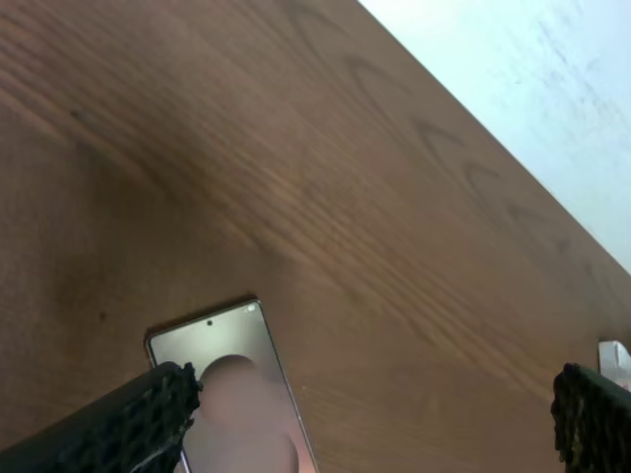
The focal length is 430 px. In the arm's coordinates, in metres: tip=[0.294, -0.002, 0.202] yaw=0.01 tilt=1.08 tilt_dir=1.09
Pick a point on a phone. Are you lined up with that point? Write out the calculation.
Phone: pixel (246, 438)
Where the gripper would land, going straight down: (123, 411)
Error right in the image ≈ 0.073 m
Error up in the image ≈ -0.013 m
Image right, in the arm's axes = (cos(yaw), sin(yaw)) = (cos(0.01), sin(0.01)) = (1.000, 0.010)
Image up, in the arm's axes = (-sin(yaw), cos(yaw)) = (-0.010, 1.000)
Move = error right · image right + error up · image up = 0.073 · (1.000, 0.010) + (-0.013) · (-0.010, 1.000) = (0.073, -0.012) m
New position = tip + move = (0.294, -0.002) + (0.073, -0.012) = (0.367, -0.014) m
Length of the move = √(0.073² + (-0.012)²) = 0.074 m
Lined up (within 0.02 m)? 0.074 ≥ 0.02, so no
